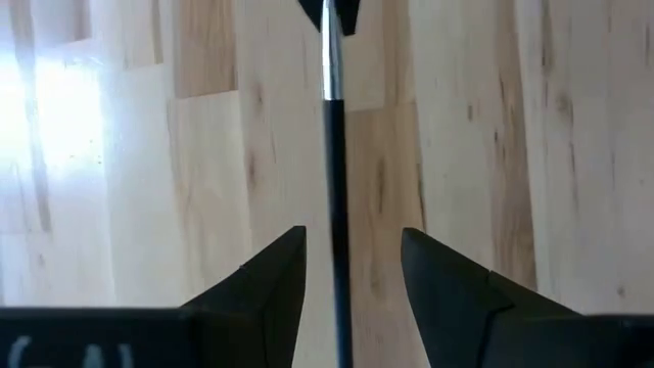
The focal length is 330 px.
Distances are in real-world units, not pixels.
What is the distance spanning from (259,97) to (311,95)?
27 mm

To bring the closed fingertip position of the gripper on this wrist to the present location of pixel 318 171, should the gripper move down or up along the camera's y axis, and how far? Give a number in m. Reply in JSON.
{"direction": "up", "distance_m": 0.027}

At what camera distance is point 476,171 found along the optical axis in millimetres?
145

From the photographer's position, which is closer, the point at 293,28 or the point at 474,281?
the point at 474,281

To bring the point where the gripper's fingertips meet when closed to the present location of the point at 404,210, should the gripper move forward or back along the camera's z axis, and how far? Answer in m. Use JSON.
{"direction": "forward", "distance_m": 0.043}

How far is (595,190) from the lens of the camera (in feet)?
0.44

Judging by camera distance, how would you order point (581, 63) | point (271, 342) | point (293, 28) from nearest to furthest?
1. point (271, 342)
2. point (581, 63)
3. point (293, 28)

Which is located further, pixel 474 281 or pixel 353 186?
pixel 353 186

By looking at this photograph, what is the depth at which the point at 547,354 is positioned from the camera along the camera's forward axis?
0.05 m

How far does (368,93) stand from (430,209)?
61 millimetres

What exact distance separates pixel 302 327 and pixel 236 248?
5.3 centimetres

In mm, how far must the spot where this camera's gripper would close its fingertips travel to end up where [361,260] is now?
52

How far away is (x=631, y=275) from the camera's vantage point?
133mm

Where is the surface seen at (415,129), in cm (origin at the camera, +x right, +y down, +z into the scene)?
(3.9, -2.6, 15.1)

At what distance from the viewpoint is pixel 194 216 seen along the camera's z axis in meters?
0.18

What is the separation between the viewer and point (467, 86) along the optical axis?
0.475ft

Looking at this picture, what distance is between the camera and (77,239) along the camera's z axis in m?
0.20

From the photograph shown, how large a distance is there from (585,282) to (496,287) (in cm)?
10.3

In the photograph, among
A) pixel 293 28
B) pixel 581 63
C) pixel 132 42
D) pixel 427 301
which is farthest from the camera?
pixel 132 42

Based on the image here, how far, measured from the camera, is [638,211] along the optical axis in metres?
0.13

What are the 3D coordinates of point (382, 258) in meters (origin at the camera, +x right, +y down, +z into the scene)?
(0.025, 0.034, 0.156)

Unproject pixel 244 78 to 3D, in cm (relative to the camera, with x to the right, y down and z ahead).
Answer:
(-4.3, -5.5, 16.9)

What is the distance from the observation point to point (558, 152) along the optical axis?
138 mm

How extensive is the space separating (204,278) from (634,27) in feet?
0.74

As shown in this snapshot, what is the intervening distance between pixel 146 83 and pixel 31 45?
86 millimetres

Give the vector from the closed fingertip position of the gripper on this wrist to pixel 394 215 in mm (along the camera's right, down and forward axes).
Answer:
(20, -6, 44)

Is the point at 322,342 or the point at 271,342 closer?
the point at 271,342
